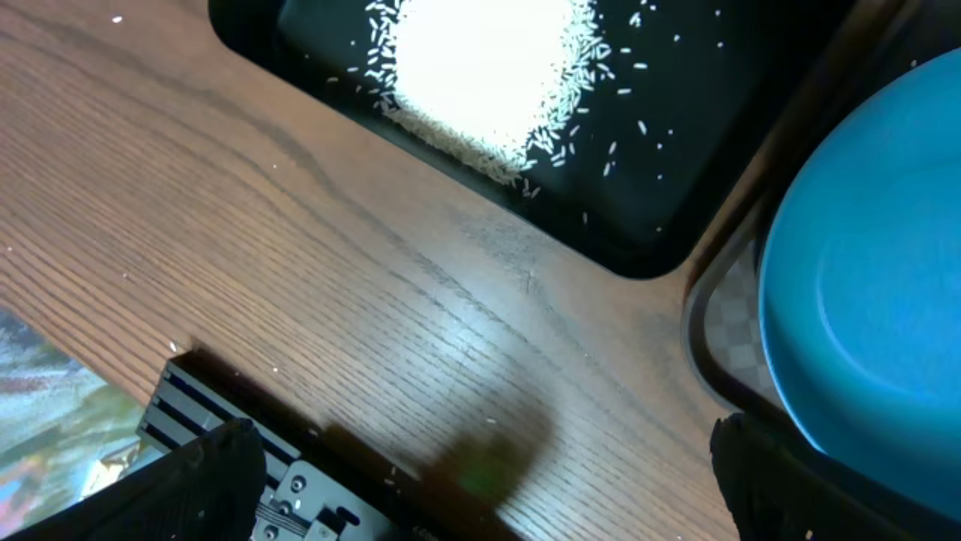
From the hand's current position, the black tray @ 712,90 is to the right.
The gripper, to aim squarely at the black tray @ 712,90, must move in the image up.
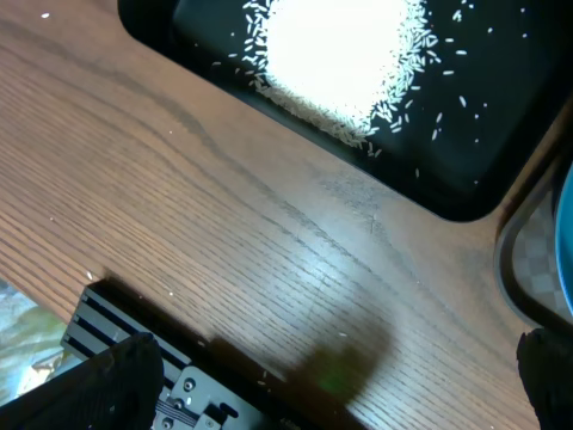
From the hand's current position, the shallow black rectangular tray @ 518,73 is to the right.
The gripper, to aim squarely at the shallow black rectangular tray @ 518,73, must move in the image up.
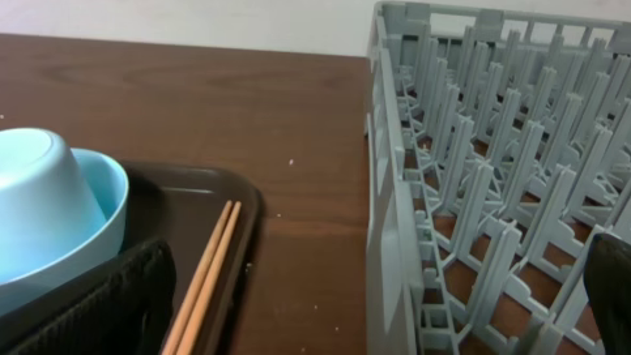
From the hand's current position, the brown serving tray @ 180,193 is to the left.
